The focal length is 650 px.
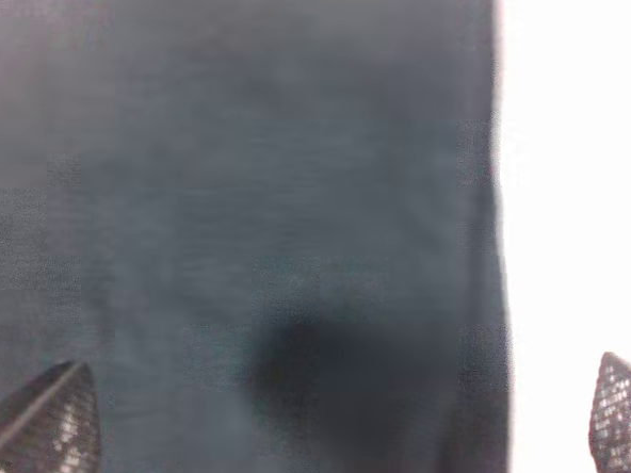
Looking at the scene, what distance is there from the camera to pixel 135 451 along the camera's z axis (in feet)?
0.54

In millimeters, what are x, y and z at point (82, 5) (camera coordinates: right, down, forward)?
(-51, -50, 143)

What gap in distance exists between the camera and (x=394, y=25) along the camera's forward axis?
0.14 m

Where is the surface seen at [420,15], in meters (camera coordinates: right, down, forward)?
(0.022, -0.045, 0.134)

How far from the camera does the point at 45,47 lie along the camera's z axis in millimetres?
147

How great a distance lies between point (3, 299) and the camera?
161mm

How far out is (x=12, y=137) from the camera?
15.2 centimetres

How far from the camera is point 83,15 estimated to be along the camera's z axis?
144mm

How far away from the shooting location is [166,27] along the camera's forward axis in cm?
14.2

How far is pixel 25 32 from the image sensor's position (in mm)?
147

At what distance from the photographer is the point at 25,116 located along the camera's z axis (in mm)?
151

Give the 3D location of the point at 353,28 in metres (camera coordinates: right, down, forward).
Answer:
(0.008, -0.044, 0.137)
